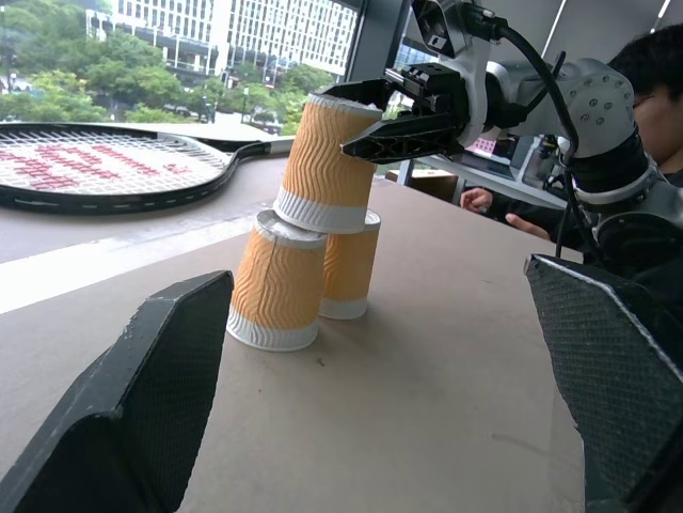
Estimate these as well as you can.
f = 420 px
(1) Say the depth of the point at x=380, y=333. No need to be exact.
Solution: approx. 35 cm
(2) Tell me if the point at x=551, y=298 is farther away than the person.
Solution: no
